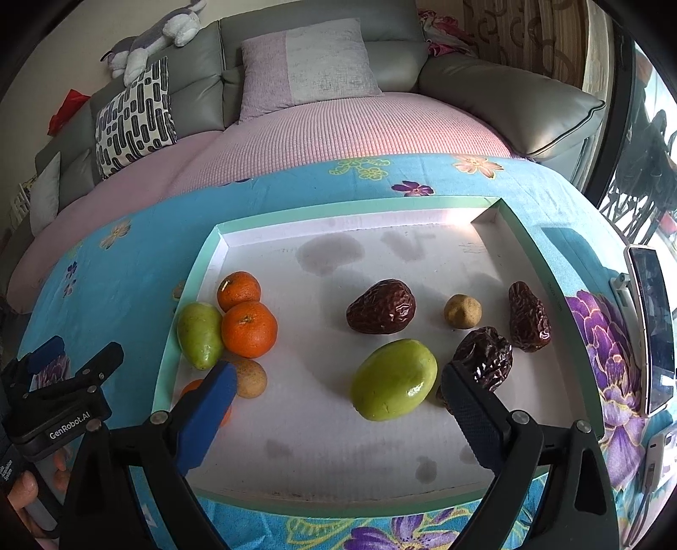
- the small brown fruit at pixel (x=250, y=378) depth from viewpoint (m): 0.15
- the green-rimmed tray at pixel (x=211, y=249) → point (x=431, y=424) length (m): 0.24
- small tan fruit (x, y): (x=462, y=311)
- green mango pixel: (x=199, y=335)
